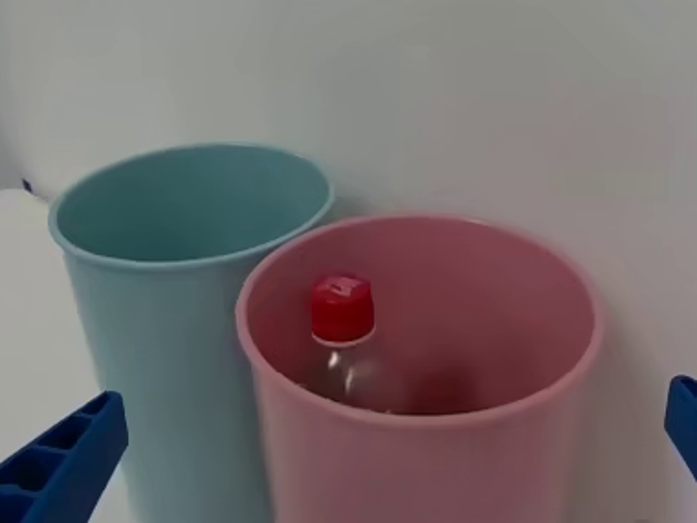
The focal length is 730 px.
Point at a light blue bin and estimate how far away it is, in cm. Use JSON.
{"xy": [156, 267], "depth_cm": 35.8}
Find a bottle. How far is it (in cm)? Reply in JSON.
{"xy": [343, 316], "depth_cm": 36.3}
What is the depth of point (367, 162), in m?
0.465
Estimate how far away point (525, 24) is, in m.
0.353
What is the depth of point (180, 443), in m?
0.415
